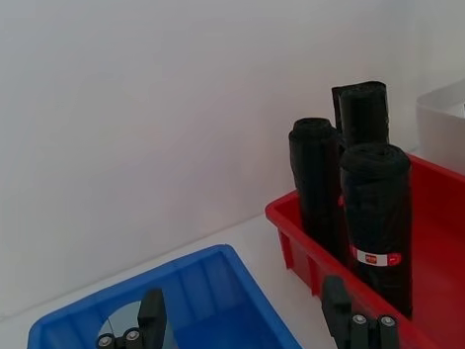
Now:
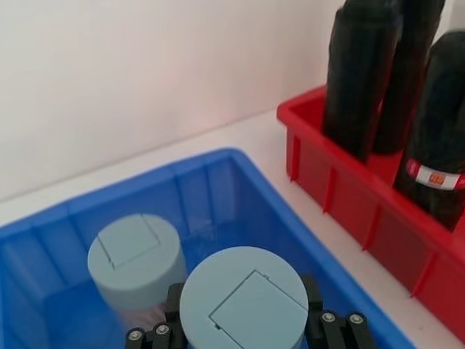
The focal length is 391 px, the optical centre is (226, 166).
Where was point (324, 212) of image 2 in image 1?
[313, 294]
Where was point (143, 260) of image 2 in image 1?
hidden
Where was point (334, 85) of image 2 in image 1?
[300, 188]
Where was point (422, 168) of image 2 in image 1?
[358, 251]
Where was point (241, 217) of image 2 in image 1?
[238, 303]
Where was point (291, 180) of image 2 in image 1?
[288, 268]
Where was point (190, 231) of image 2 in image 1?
[196, 317]
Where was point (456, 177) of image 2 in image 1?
[384, 257]
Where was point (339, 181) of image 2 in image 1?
[316, 267]
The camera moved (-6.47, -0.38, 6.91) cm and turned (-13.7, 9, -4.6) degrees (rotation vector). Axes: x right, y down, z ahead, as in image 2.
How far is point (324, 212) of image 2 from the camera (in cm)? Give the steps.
In image 1: (313, 294)
Lens distortion: small
With the camera's turn undone = (313, 294) rotated by (13.7, -9, 4.6) degrees = (241, 198)
Shift in x = 241 - 324 = -83 px
Pixels from centre = 241 - 226 = 15 px
Depth = (focal length * move right - pixels from centre * move ahead) / shift = (391 * (-6.47) - 15 * 6.91) / (-83) = (-2529.77 - 103.65) / (-83) = -2633.42 / (-83) = 31.7 cm
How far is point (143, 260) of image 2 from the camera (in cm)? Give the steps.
In image 1: hidden, so can't triangulate
Depth by eye: about 19.1 cm
